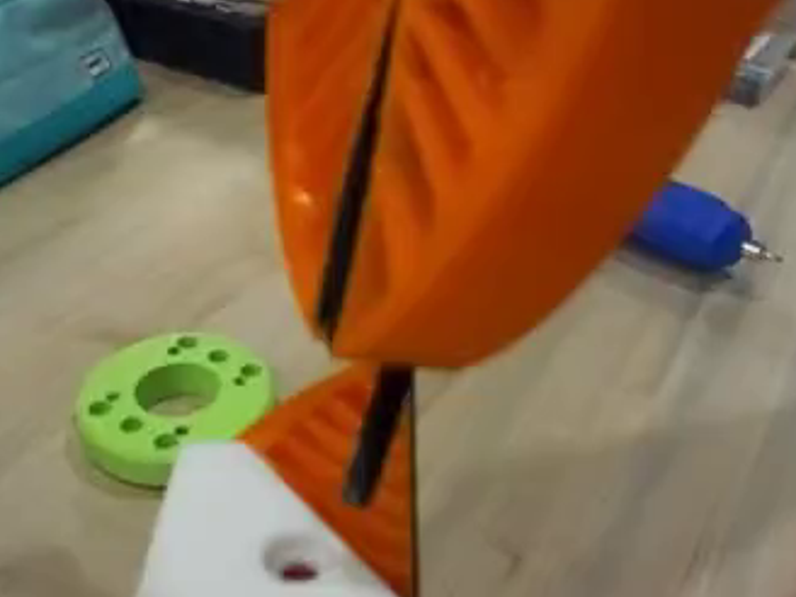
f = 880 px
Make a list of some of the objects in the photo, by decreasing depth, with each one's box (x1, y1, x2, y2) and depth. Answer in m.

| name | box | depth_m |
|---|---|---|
| blue screwdriver | [631, 182, 781, 274] | 0.526 |
| lime green plastic ring | [75, 332, 274, 488] | 0.411 |

